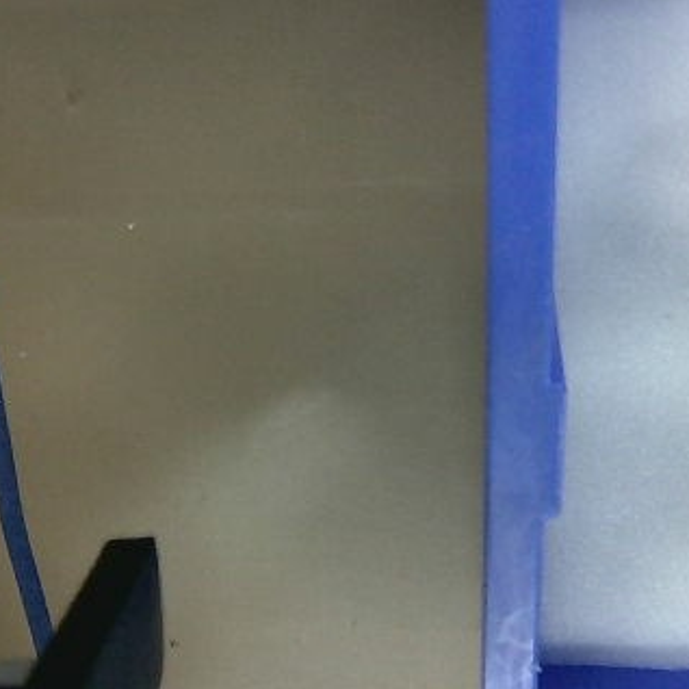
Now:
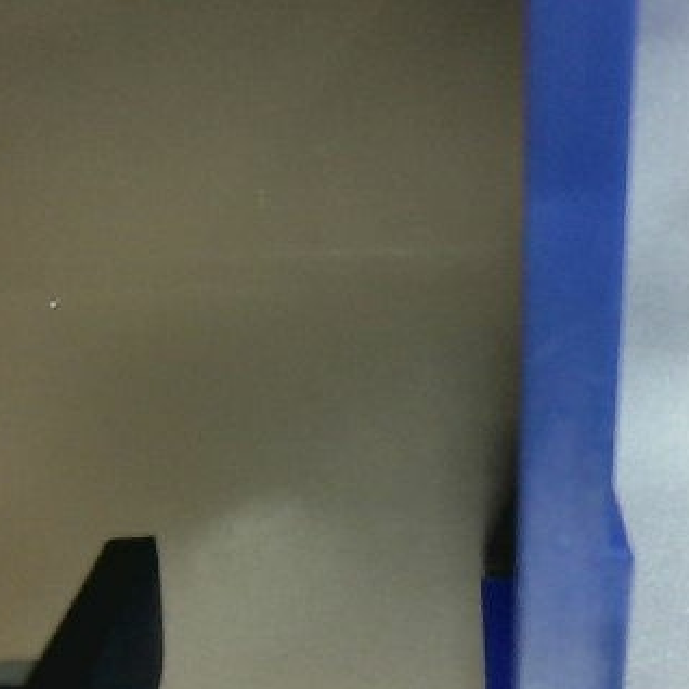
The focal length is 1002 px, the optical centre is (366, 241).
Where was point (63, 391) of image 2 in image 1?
[139, 297]
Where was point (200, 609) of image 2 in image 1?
[252, 477]
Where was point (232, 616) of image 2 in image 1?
[279, 482]
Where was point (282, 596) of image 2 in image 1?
[320, 466]
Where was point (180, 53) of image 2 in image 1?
[235, 18]
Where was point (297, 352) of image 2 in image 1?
[332, 264]
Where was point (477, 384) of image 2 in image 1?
[480, 290]
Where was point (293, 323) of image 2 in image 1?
[328, 241]
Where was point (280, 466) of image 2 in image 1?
[318, 359]
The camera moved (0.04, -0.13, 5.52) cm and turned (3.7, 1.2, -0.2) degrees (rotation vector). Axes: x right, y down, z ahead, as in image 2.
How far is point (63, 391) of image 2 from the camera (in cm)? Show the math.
Same point in image 1: (139, 297)
Lens distortion: small
With the camera's turn undone = (139, 297) rotated by (-3.7, -1.2, 0.2) degrees = (115, 362)
Parallax in x = 115 − 63 = 52 px
Pixels from centre = 115 − 366 = -251 px
Depth = (focal length × move right − pixels from centre × move ahead) ÷ parallax = (1002 × 0.04 − (-251) × 5.52) ÷ 52 = (40.08 − (-1385.52)) ÷ 52 = 1425.6 ÷ 52 = 27.4 cm
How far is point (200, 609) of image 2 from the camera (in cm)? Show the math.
Same point in image 1: (252, 477)
Lens distortion: small
With the camera's turn undone = (252, 477) rotated by (-3.7, -1.2, 0.2) degrees = (228, 547)
Parallax in y = 547 − 609 = -62 px
Pixels from centre = 547 − 241 = 306 px
Depth = (focal length × move down − pixels from centre × move ahead) ÷ parallax = (1002 × (-0.13) − 306 × 5.52) ÷ (-62) = (-130.26 − 1689.12) ÷ (-62) = -1819.38 ÷ (-62) = 29.3 cm
